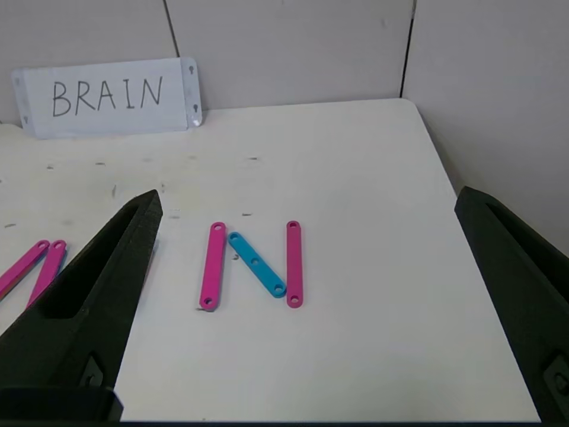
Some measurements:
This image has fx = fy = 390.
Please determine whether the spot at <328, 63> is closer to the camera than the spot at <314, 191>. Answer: no
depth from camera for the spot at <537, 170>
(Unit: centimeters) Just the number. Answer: 55.1
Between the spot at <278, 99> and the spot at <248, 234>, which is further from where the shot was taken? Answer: spot at <278, 99>
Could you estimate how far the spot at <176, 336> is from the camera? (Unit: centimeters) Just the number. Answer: 41.3
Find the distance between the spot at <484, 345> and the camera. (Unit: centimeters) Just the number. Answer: 38.4
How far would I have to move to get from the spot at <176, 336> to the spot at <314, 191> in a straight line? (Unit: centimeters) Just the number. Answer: 27.3
